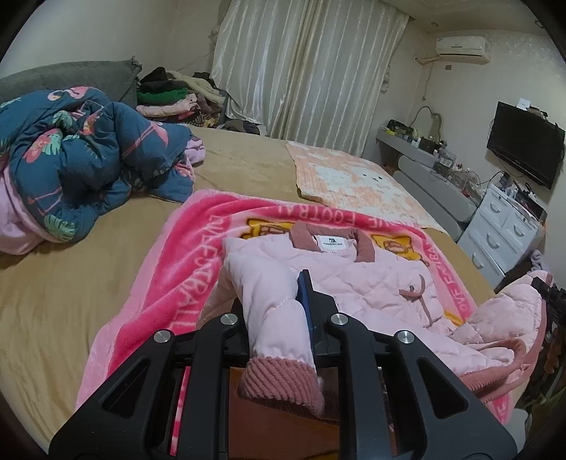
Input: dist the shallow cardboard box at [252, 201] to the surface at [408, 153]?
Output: I don't see a shallow cardboard box.
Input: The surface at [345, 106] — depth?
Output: The surface at [345, 106] sits about 239.5 centimetres away.
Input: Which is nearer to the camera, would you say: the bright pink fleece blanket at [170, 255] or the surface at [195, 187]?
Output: The bright pink fleece blanket at [170, 255] sits closer.
